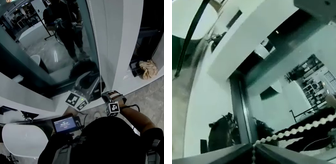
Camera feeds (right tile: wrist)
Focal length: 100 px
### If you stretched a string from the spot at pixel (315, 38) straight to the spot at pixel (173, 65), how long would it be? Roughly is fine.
about 1.43 m

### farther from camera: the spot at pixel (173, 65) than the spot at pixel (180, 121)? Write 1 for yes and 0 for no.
1

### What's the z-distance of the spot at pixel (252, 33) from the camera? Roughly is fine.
about 0.63 m

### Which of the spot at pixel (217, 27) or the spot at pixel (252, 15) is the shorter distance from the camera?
the spot at pixel (252, 15)

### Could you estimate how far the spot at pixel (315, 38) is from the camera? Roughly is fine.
about 0.71 m

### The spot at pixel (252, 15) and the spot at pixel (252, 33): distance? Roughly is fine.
about 0.11 m

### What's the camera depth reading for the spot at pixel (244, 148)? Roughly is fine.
about 0.09 m

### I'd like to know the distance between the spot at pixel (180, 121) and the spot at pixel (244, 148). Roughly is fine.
about 0.93 m

